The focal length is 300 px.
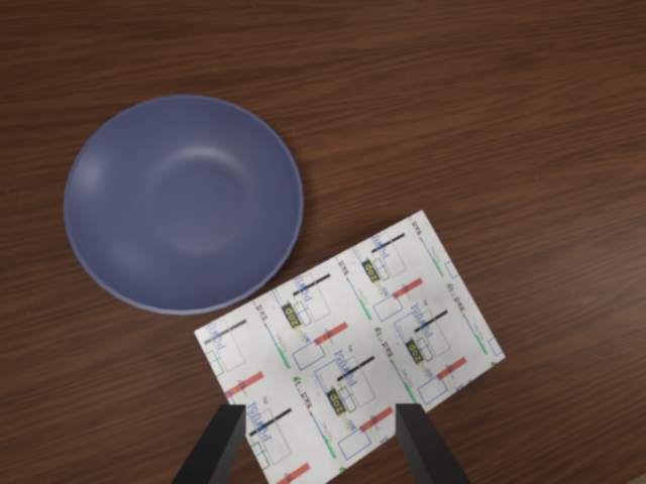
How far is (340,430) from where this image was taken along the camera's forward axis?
0.788ft

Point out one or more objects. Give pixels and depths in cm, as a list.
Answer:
- bowl (183, 205): 26.5 cm
- book (348, 352): 25.0 cm

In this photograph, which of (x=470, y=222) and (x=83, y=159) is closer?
(x=83, y=159)

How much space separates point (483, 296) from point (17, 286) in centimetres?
40.3

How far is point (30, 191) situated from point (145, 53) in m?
0.158

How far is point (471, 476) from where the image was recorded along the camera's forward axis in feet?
0.885

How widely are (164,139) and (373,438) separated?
0.994 ft

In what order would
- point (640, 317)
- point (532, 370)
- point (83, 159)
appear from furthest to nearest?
point (640, 317)
point (532, 370)
point (83, 159)

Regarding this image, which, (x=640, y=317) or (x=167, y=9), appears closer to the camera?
(x=167, y=9)

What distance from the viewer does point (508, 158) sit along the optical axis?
0.325m

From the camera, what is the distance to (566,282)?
1.027ft

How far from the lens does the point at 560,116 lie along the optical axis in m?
0.344

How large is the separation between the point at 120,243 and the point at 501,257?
0.348 m

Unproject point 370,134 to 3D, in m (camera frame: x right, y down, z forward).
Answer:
(0.048, -0.108, 0.306)

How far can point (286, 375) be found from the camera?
241mm

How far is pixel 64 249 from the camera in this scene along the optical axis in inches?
9.83

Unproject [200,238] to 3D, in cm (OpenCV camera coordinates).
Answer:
(-10.6, -0.3, 26.3)

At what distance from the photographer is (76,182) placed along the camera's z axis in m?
0.228
